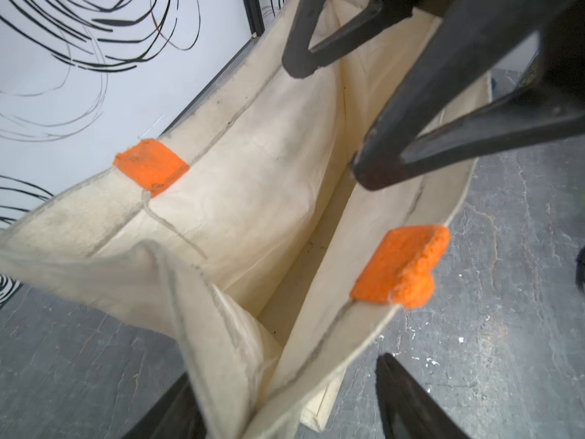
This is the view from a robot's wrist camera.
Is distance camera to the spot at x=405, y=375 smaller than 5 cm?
no
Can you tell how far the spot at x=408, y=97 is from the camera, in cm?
around 6.5 cm
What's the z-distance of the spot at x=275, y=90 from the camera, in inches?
around 9.0 in
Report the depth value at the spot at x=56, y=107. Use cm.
around 40.4 cm
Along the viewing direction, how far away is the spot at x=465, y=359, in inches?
around 10.1 in
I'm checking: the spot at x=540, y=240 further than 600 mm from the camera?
no
